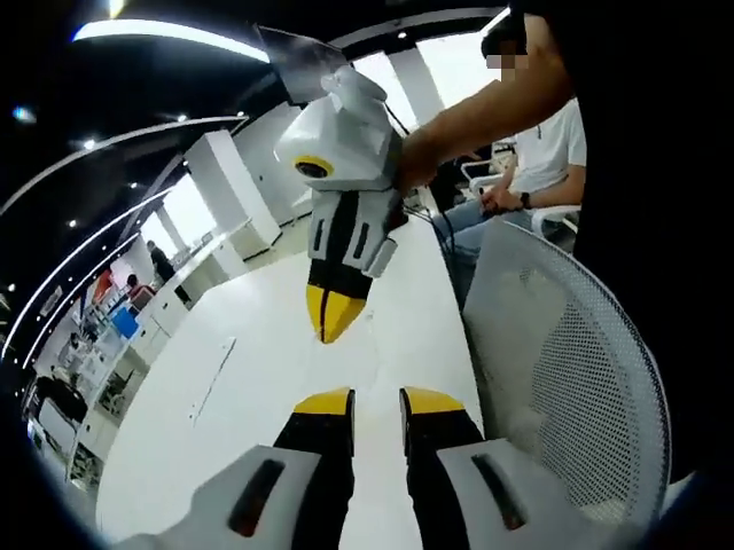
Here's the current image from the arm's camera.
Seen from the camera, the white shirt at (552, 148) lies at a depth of 67 centimetres.
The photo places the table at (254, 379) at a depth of 44 centimetres.
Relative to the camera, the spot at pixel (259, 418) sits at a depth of 35 centimetres.
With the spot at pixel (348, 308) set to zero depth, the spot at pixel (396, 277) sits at 35 centimetres.
